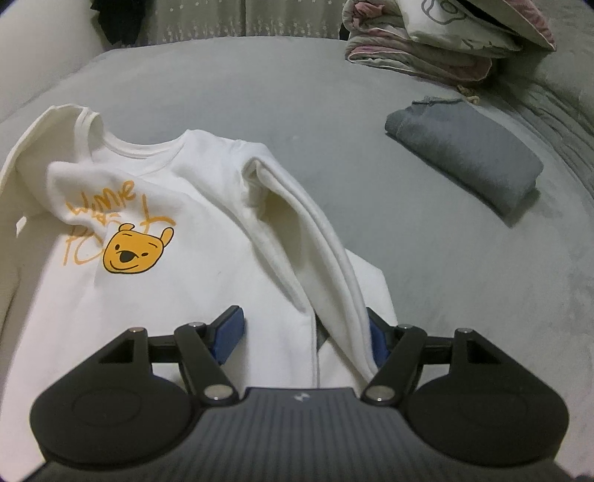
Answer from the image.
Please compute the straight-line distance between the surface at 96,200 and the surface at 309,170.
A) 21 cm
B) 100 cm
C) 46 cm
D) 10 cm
A) 21 cm
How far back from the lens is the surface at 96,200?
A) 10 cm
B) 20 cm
B) 20 cm
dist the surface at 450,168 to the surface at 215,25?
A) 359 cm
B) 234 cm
B) 234 cm
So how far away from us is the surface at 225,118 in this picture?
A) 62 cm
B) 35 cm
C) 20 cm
B) 35 cm
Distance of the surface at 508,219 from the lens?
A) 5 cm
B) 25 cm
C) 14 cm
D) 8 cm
B) 25 cm
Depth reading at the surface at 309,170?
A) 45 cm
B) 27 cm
B) 27 cm
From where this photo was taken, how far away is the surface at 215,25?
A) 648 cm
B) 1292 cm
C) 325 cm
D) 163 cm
D) 163 cm
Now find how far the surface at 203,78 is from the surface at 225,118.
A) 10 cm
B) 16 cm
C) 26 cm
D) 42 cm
C) 26 cm
